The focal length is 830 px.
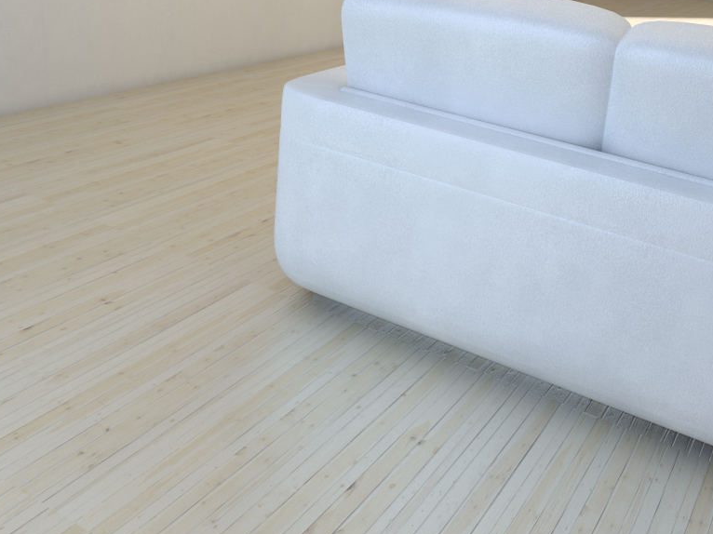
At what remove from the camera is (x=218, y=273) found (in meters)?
2.31

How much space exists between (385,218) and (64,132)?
1.85 metres

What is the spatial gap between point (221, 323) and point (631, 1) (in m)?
8.96

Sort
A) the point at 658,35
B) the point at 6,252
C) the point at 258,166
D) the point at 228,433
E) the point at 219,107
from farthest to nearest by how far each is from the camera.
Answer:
1. the point at 219,107
2. the point at 258,166
3. the point at 6,252
4. the point at 228,433
5. the point at 658,35

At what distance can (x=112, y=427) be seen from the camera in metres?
1.67

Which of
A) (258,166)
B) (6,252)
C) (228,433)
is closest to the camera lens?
(228,433)

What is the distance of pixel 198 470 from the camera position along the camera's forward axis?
1577 millimetres

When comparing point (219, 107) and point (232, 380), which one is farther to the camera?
point (219, 107)

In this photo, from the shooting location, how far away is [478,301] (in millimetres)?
1850

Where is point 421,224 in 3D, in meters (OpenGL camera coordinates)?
(0.15, 0.10, -1.86)

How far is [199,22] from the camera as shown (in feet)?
13.7

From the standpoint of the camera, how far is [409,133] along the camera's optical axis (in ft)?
5.92

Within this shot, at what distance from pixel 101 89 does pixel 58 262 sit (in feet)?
5.64

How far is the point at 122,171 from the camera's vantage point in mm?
2941

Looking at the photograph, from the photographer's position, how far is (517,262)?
1.77 meters

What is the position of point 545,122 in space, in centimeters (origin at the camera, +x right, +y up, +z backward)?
(41, 31, -176)

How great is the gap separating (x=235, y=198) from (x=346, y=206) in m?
0.94

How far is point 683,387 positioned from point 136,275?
4.62 ft

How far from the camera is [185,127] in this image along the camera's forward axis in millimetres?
3467

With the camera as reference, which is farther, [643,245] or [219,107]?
[219,107]

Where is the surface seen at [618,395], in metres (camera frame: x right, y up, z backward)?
(0.56, -0.28, -1.76)

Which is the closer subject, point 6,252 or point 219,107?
point 6,252

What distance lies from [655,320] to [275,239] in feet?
3.20
